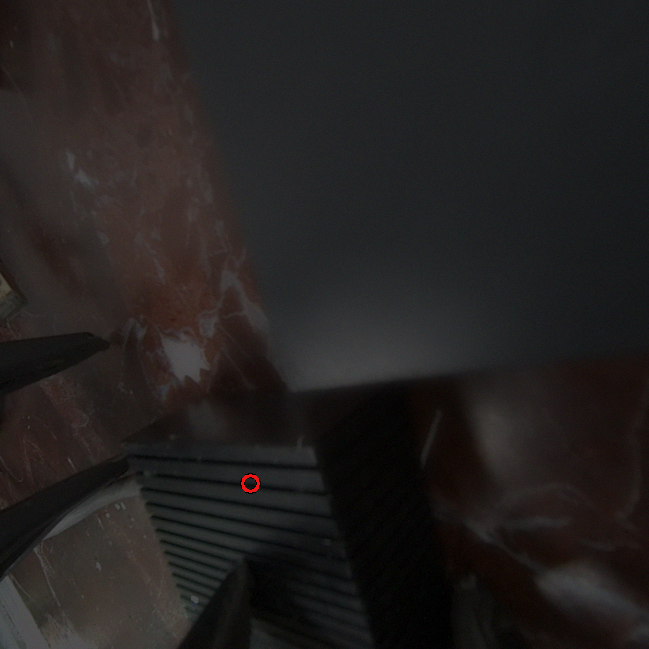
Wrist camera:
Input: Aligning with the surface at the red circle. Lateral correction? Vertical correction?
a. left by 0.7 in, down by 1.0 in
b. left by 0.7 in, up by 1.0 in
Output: b
